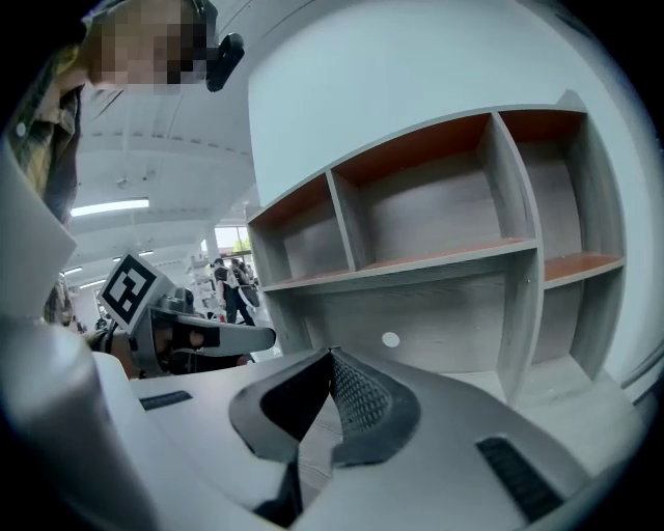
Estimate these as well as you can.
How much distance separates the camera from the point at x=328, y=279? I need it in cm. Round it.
Roughly 32cm.

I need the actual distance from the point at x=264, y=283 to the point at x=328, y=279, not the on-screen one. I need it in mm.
Roughly 274mm.

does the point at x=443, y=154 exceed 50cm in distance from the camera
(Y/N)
N.

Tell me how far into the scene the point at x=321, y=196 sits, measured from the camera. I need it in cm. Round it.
Roughly 39cm.

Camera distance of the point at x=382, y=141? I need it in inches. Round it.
Roughly 9in.

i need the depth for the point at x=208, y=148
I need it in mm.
Roughly 1451mm.

